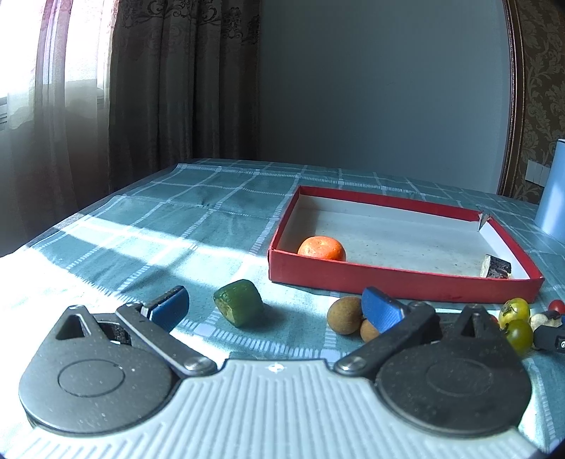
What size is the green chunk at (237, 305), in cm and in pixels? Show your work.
Actual size ≈ 3.2 cm
Endpoints: (221, 314), (260, 294)
Apparent size = √((260 - 221)² + (314 - 294)²) = 44 px
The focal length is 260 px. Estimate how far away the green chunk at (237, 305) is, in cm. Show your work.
Distance = focal length × actual size / apparent size = 260 × 3.2 / 44 = 18.9 cm
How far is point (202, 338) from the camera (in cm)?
16.7
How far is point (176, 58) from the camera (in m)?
0.72
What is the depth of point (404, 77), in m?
0.95
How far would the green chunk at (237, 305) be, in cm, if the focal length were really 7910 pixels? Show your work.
Distance = focal length × actual size / apparent size = 7910 × 3.2 / 44 = 575.3 cm
